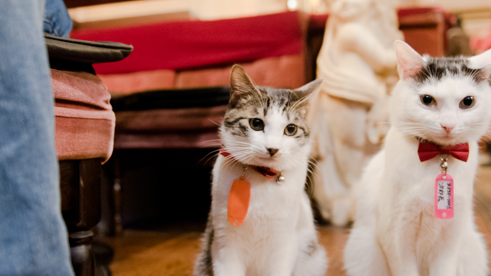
Q: Estimate the orange cat id tag near (238, 201)'s real width, not how big it looks in the image.
A: 2.6 centimeters.
Q: Quick question, how long is the orange cat id tag near (238, 201)?
A: 6.6 centimeters.
Q: Not the pixel distance, the real one: how far is the orange cat id tag near (238, 201) from the pink upholstered bench near (81, 152)?
A: 20.0 centimeters.
